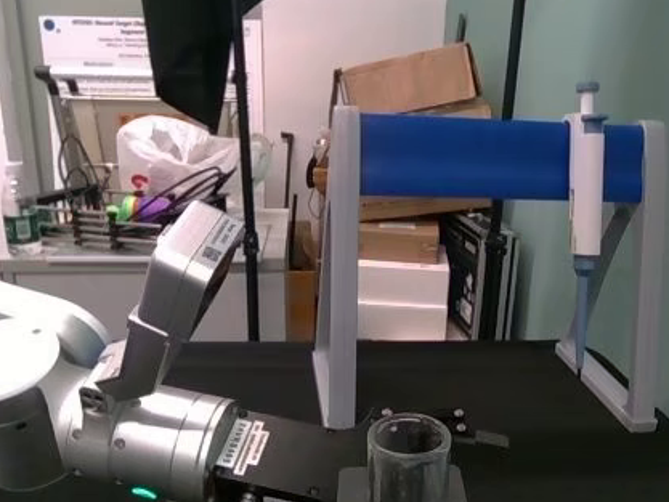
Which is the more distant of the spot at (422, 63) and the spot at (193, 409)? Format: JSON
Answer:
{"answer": "spot at (422, 63)"}
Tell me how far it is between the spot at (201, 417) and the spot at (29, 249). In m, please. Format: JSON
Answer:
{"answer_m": 1.07}
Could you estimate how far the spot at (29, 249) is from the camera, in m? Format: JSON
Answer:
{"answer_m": 1.26}
